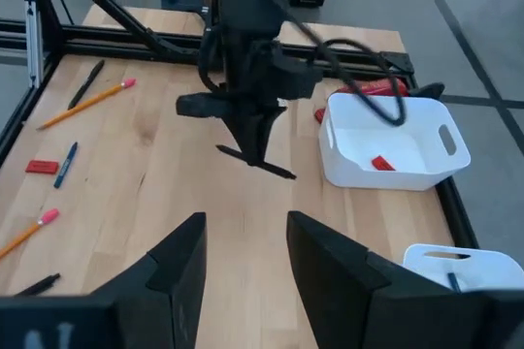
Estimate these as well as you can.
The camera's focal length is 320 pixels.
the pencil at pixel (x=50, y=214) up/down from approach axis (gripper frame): Down 162 millimetres.
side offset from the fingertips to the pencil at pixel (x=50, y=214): Left 263 millimetres.
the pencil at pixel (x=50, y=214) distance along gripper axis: 312 millimetres.
